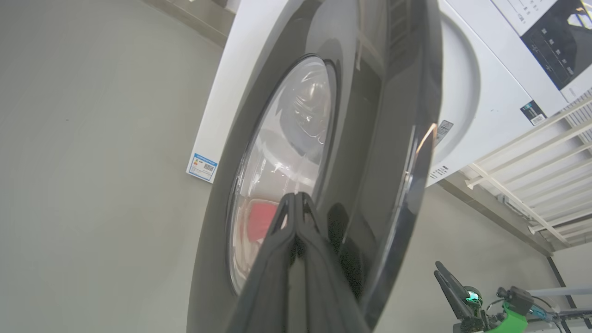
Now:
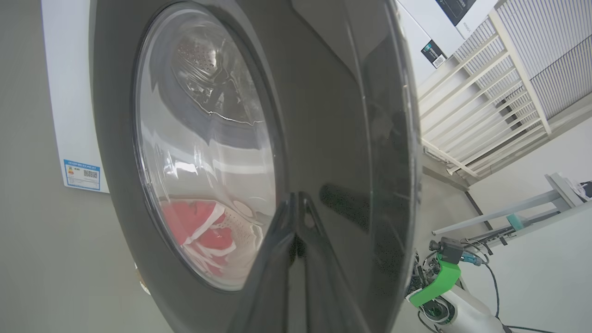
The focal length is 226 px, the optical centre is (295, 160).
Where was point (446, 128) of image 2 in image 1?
[534, 180]
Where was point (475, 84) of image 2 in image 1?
[577, 137]
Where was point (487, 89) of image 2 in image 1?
[590, 146]
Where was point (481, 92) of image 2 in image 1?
[584, 147]
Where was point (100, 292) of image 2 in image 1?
[194, 261]
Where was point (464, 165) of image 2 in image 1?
[551, 226]
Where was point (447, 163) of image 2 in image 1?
[530, 220]
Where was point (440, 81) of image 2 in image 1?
[533, 130]
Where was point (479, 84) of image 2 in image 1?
[582, 138]
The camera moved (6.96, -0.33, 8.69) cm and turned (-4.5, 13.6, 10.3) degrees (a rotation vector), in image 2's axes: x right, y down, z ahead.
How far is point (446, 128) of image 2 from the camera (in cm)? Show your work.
Same point in image 1: (534, 180)
Lens distortion: too large to triangulate
Depth ≈ 169.0 cm
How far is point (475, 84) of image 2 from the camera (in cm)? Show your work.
Same point in image 1: (577, 137)
Lens distortion: too large to triangulate
Depth ≈ 142.0 cm
